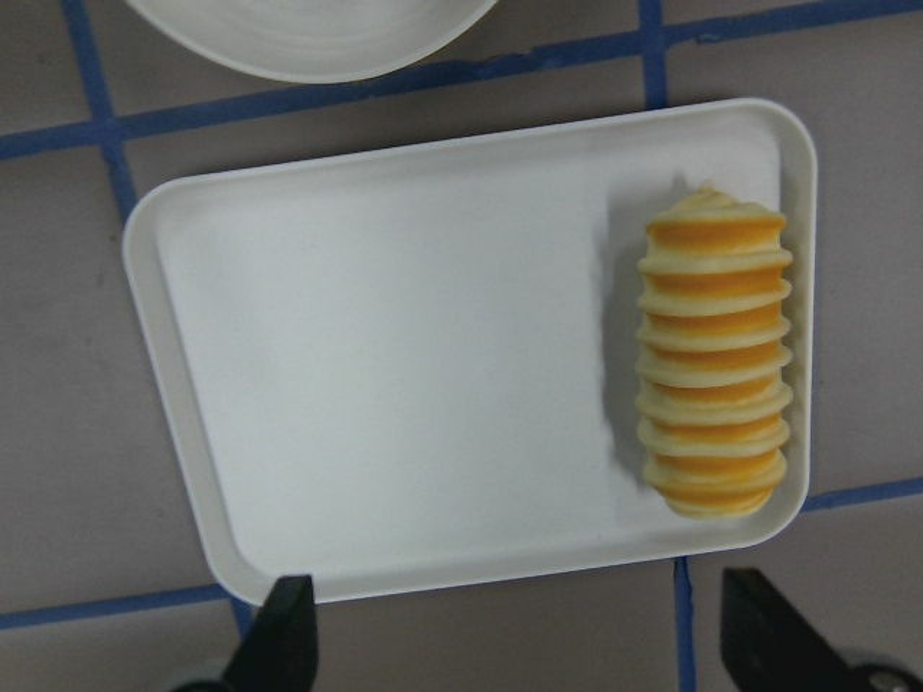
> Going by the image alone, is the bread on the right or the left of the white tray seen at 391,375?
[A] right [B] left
[A]
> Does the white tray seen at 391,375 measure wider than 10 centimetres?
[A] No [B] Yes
[B]
